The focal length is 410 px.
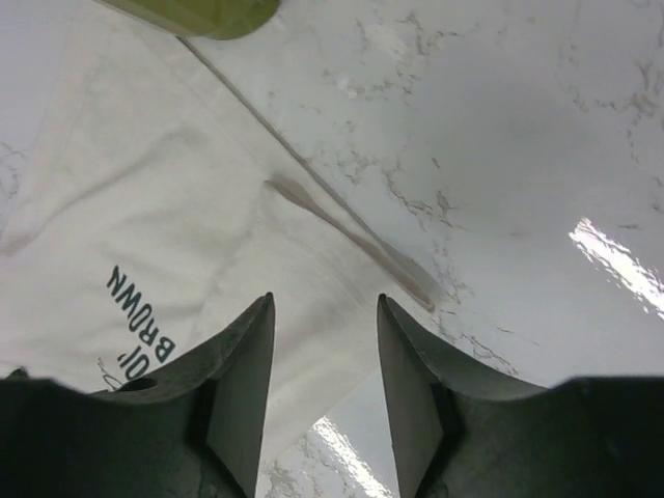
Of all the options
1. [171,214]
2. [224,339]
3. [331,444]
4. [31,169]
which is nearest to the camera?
[224,339]

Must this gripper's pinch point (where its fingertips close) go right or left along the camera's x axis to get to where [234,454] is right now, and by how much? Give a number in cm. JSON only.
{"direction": "left", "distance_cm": 1.8}

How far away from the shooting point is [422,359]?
88mm

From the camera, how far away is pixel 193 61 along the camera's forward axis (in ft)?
0.914

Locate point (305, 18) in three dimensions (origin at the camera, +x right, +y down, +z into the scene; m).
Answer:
(-0.015, -0.137, 0.238)

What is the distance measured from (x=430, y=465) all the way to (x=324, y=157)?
198 mm

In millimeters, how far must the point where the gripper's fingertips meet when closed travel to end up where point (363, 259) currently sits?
94

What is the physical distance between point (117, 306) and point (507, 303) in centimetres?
30.8

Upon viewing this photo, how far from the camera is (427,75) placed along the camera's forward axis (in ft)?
0.690

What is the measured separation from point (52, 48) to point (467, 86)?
35.5 centimetres

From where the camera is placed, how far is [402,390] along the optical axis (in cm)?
9.6

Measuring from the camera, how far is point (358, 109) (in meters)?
0.230

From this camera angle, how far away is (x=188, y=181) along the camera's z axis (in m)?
0.294

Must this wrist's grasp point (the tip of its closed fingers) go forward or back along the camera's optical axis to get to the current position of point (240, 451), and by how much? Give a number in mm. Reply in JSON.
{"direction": "back", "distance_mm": 61}

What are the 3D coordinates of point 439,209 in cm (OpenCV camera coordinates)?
(5.8, -2.2, 21.6)

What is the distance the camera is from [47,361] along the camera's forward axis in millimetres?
408

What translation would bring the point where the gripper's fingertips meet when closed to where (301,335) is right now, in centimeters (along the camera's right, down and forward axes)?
(-1.7, 3.5, 11.6)

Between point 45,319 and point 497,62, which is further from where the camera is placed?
point 45,319

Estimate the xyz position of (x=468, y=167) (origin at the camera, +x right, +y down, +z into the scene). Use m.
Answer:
(0.071, -0.042, 0.207)

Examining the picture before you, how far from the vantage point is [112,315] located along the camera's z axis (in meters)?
0.351

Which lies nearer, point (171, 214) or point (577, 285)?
point (577, 285)

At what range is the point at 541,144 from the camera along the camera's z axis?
0.626ft

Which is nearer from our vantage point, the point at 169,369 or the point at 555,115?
the point at 169,369

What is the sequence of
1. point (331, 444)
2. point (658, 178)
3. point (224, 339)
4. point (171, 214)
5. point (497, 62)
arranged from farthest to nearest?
point (171, 214) → point (331, 444) → point (497, 62) → point (658, 178) → point (224, 339)

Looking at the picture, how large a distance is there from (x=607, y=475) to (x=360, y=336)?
21.8cm

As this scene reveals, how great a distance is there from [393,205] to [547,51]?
10.2 centimetres

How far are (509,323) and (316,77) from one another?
6.86 inches
